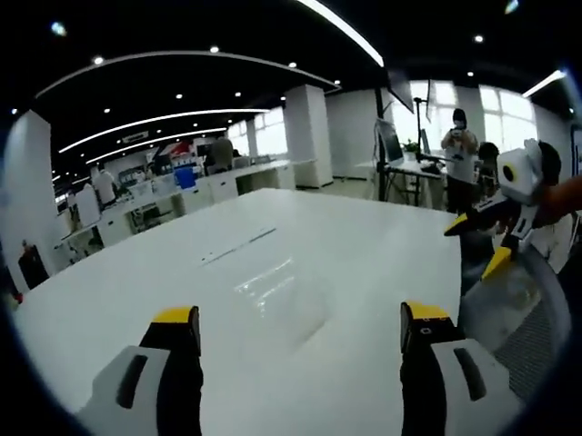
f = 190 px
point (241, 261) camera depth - 19.1 inches.
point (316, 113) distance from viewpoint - 166.7 inches.
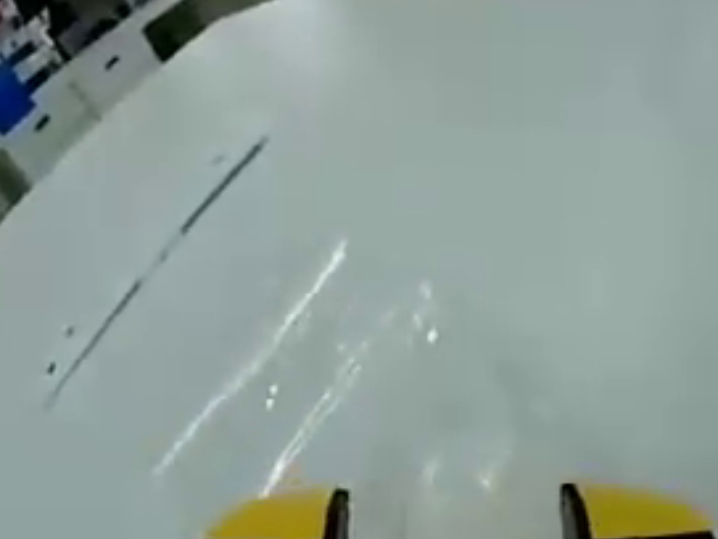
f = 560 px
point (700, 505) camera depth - 5.6 inches.
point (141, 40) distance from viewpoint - 87.2 inches.
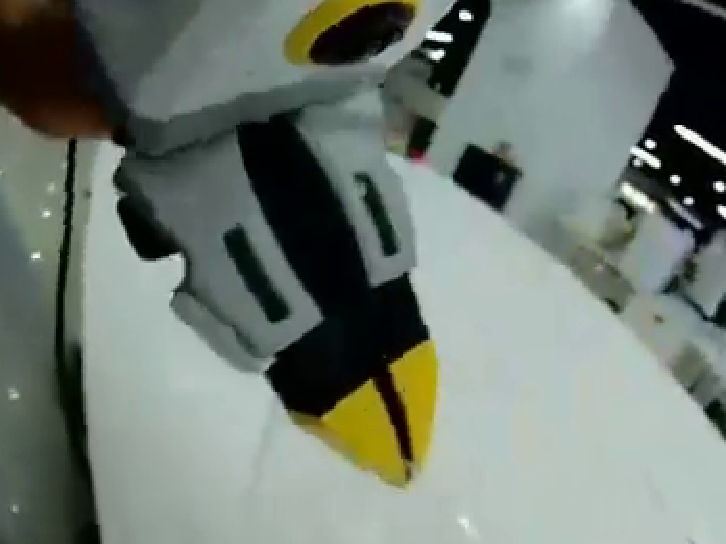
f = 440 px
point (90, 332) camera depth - 11.2 inches.
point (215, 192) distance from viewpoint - 4.1 inches.
